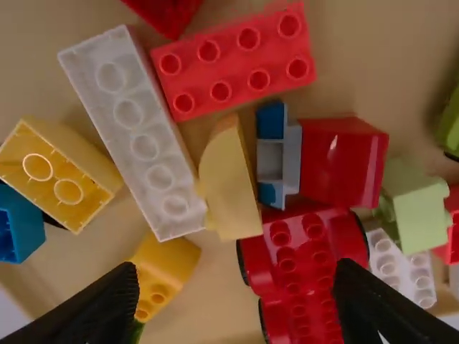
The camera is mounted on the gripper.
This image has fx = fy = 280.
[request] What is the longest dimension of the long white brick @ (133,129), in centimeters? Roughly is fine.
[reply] 10 centimeters
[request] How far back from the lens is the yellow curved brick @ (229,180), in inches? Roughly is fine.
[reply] 5 inches
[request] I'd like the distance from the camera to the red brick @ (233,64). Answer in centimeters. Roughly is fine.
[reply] 12 centimeters
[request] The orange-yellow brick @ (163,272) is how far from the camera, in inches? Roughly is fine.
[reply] 6 inches
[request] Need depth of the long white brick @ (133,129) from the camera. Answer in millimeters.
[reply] 129 millimeters
